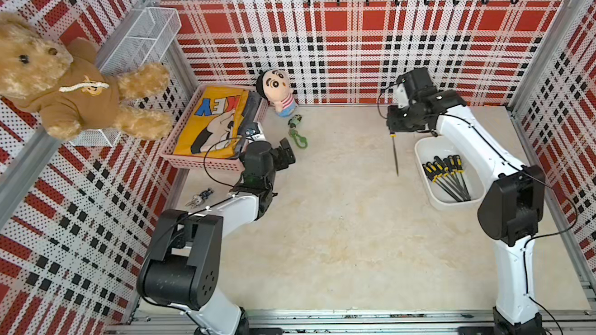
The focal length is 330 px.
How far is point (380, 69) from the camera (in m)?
1.180
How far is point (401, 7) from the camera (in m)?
0.986
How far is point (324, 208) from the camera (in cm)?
97.6
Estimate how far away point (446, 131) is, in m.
0.670
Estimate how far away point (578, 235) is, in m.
0.958
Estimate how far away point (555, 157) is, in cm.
105.7
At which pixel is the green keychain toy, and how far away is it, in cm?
(301, 141), 114.0 cm
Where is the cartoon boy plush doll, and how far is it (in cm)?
(276, 86), 110.2 cm
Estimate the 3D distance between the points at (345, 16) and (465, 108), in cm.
52.0
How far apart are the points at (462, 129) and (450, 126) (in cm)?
2.3
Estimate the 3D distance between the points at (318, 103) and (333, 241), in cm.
57.7
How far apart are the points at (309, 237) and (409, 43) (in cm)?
68.5
